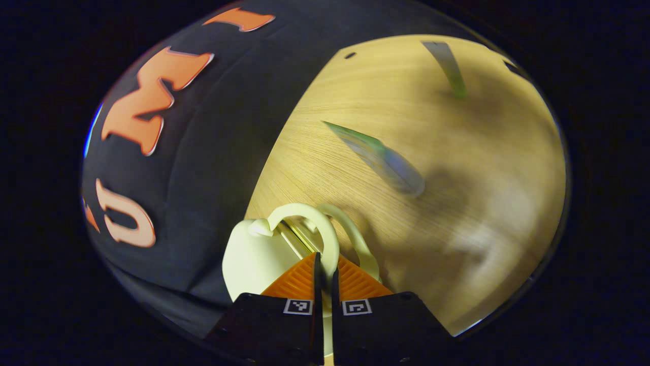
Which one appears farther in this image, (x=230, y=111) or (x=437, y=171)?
(x=230, y=111)

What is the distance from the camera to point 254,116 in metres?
0.455

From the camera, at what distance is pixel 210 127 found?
403mm

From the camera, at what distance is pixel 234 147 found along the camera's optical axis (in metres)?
0.498

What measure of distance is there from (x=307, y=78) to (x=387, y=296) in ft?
1.953

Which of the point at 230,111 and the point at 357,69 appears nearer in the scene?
the point at 357,69

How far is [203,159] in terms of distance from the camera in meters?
0.445

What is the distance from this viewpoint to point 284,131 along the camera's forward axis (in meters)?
0.532

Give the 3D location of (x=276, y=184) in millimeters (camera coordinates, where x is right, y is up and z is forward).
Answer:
(-138, 5, 458)

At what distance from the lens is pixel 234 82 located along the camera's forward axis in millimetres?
323

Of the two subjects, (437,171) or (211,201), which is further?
(211,201)

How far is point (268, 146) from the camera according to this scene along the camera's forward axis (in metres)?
0.578

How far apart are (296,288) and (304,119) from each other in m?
0.450

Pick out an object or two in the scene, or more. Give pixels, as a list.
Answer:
- cream suitcase (249,259)
- wooden table (497,152)
- blurred green-and-blue skin care tube (382,158)

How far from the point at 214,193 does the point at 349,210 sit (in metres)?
0.542

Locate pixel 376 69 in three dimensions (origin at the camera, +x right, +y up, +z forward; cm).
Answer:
(11.5, 29.0, 25.8)

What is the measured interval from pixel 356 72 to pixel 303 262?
44.3cm

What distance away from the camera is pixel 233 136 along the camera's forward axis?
1.554 ft
